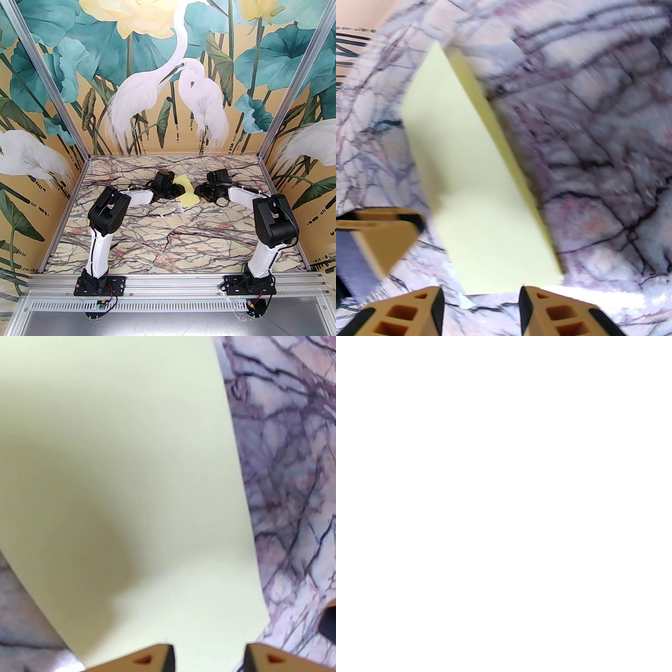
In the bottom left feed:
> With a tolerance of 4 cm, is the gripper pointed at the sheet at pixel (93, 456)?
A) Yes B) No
B
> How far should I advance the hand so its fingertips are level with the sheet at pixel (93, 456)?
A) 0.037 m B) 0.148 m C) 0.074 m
A
